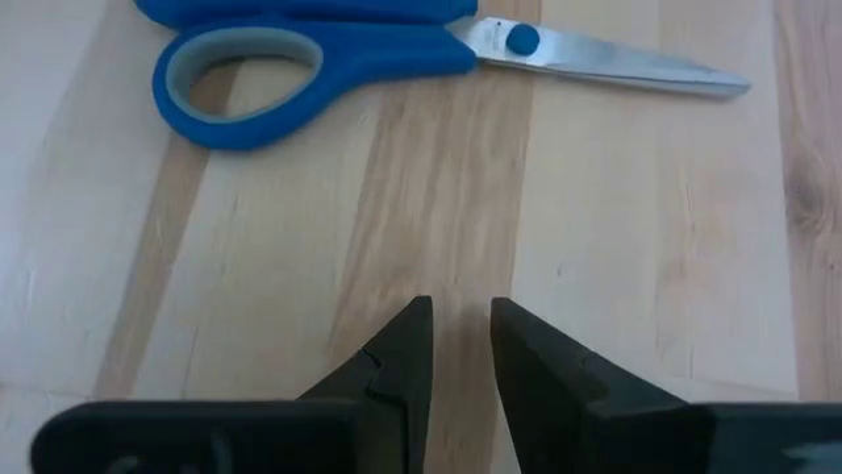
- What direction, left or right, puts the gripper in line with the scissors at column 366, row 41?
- From the hand's current position, the scissors at column 366, row 41 is to the left.
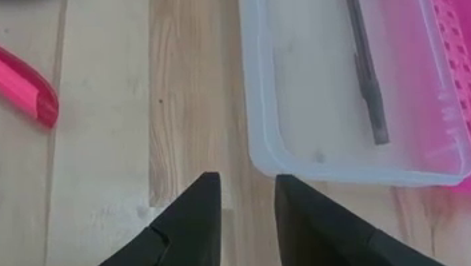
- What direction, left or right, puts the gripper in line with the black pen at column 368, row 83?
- From the hand's current position, the black pen at column 368, row 83 is to the right.
